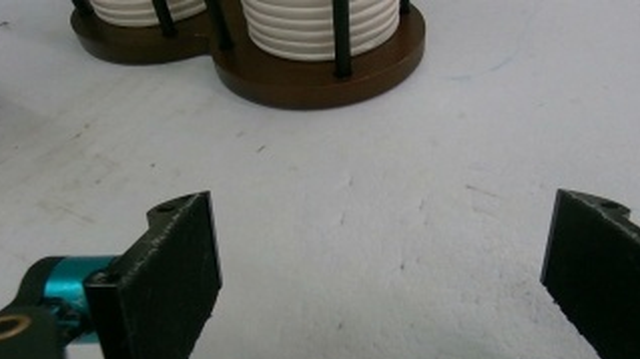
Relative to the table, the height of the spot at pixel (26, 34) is 0.0 inches.
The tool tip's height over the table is 0.9 inches.
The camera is 4.5 inches above the table.
